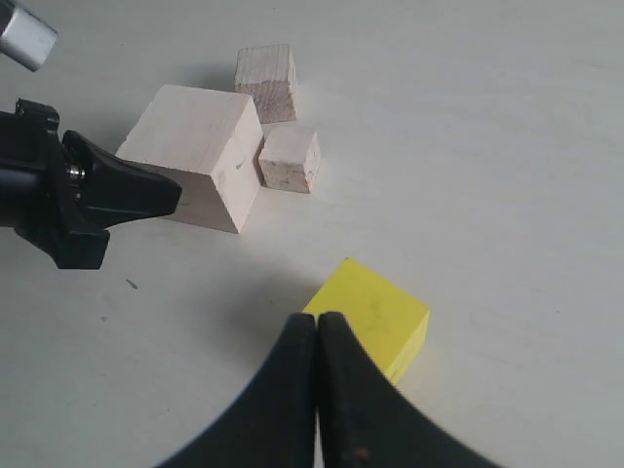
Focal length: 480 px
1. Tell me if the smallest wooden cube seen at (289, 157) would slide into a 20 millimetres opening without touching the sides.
No
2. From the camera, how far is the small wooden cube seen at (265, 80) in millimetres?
419
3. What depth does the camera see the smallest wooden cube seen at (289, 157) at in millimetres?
382
